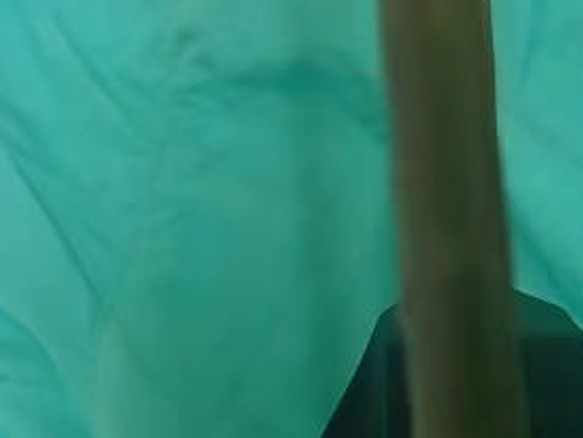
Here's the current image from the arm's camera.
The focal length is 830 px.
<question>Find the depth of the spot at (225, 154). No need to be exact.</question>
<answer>About 16 centimeters.</answer>
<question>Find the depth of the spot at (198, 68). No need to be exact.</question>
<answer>About 17 centimeters.</answer>
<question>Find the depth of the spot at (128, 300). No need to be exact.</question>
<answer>About 15 centimeters.</answer>
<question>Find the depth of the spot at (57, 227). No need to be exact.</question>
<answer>About 16 centimeters.</answer>
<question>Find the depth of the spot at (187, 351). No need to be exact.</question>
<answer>About 15 centimeters.</answer>
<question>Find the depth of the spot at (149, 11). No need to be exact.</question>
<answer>About 19 centimeters.</answer>
